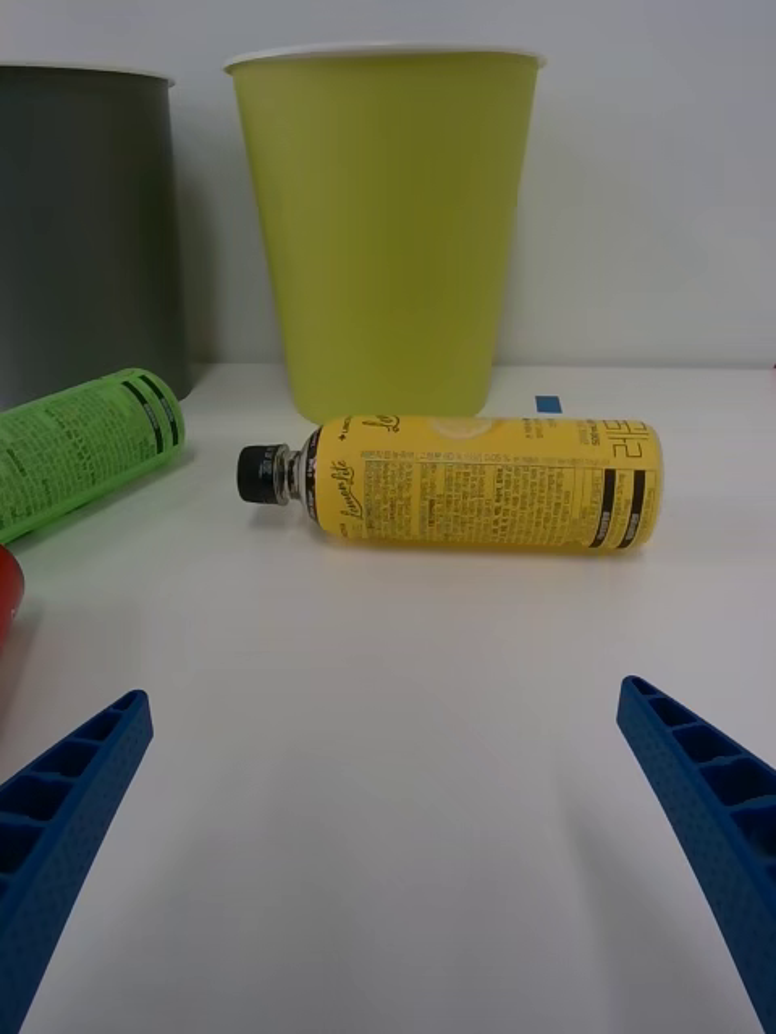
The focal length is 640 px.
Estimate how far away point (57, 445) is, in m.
0.335
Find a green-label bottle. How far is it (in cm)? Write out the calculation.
Location: (80, 449)
Opposite edges: (54, 395), (101, 498)
Span in the image = √((101 - 54)² + (498 - 395)²) = 113 px
Actual span ≈ 6.2 cm
Distance from the camera = focal length × actual span / span in the image = 640 × 6.2 / 113 = 35.1 cm
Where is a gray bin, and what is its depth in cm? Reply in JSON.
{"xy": [89, 226], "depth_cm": 42.2}
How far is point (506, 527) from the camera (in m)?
0.304
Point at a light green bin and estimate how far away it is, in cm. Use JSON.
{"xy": [390, 226], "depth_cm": 38.2}
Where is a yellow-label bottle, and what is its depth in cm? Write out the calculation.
Location: (468, 480)
Opposite edges: (237, 475), (661, 488)
Span in the image = √((661 - 237)² + (488 - 475)²) = 424 px
Actual span ≈ 20.5 cm
Distance from the camera = focal length × actual span / span in the image = 640 × 20.5 / 424 = 30.9 cm
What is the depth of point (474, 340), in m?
0.452
